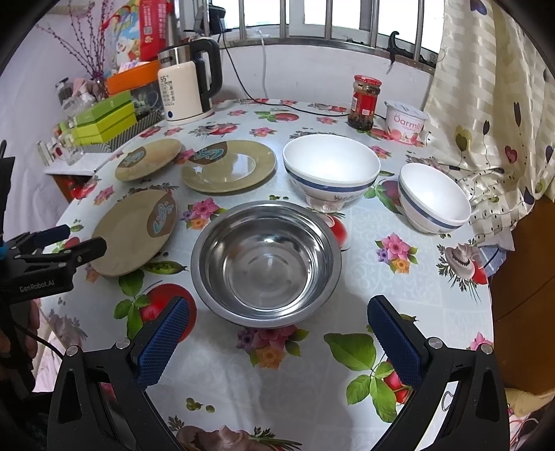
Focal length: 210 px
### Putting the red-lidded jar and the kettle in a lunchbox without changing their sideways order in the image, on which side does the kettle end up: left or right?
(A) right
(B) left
(B) left

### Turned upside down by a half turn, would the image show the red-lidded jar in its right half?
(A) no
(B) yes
(A) no

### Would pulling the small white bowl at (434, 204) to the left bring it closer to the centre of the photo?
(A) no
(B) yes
(B) yes

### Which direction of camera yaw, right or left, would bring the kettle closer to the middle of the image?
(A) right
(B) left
(B) left

